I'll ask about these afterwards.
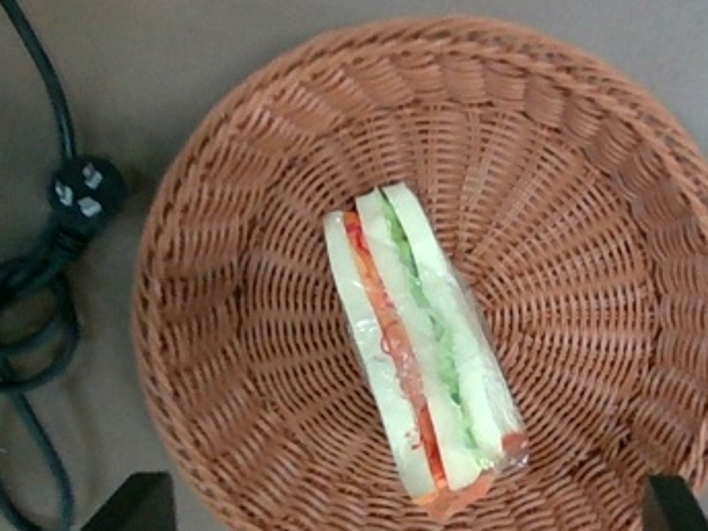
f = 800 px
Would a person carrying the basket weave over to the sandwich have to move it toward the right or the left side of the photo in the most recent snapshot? Left
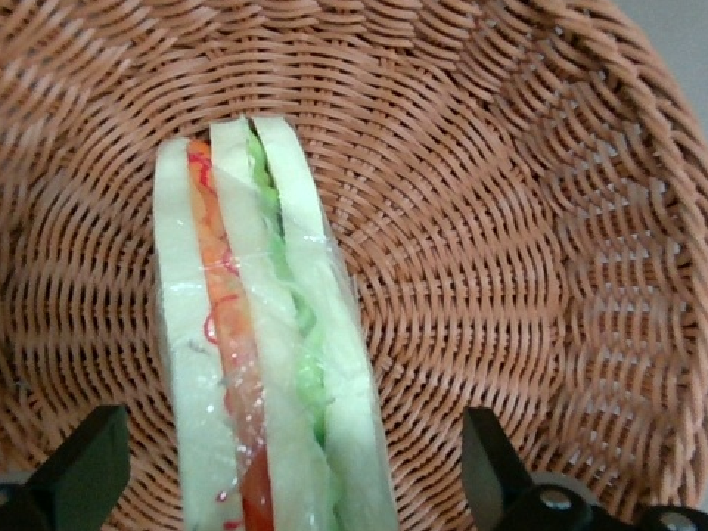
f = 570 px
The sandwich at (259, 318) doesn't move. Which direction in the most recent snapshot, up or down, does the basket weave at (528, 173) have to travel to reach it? Down
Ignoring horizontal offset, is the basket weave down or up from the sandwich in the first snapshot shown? Up
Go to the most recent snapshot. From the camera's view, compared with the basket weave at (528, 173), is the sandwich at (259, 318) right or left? Left
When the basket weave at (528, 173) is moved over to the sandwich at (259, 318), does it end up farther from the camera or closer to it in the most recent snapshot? Closer
